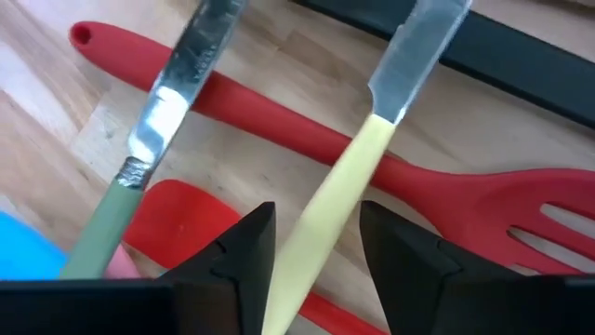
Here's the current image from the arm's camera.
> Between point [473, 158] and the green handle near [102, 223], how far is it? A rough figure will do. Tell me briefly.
About 5 in apart.
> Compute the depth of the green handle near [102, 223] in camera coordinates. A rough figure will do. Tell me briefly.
Maybe 4 in.
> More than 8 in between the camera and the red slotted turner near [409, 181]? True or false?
False.
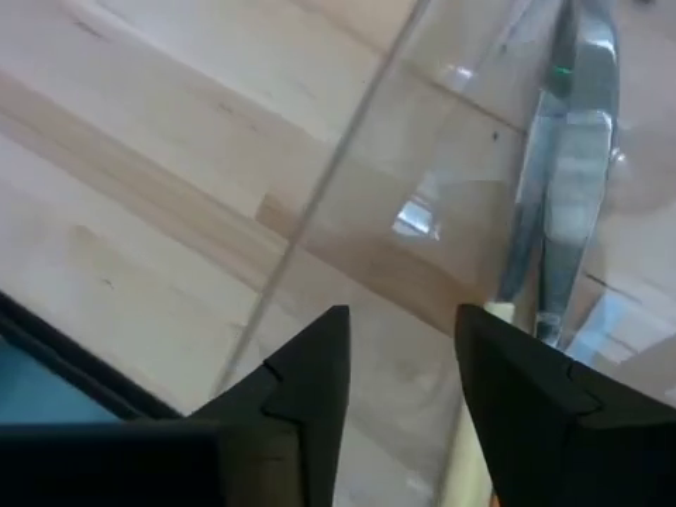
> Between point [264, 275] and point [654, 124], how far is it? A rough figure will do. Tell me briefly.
About 6 in apart.
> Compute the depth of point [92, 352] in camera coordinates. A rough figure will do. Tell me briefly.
Maybe 9 in.
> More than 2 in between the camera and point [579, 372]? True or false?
True.
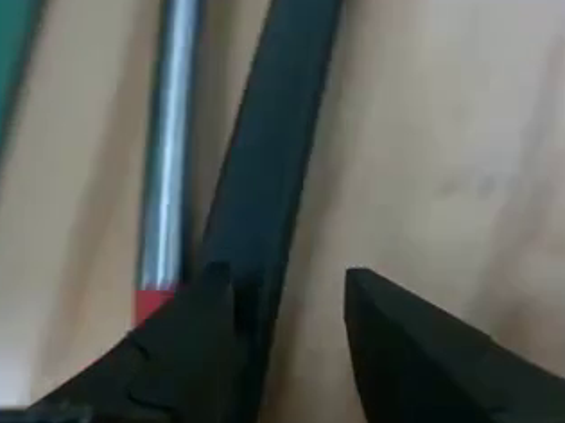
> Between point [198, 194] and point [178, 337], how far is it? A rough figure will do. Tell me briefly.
About 3 in apart.
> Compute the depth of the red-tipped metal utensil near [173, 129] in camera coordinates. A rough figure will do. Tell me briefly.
Maybe 6 in.
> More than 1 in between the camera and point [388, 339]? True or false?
True.
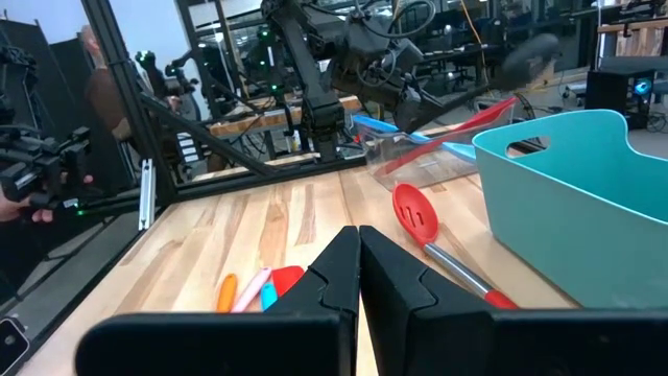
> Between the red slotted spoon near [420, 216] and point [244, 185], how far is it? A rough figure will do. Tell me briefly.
About 17 in apart.
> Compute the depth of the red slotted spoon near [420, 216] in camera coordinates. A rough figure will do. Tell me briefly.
Maybe 17 in.
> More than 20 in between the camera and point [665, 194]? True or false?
False.
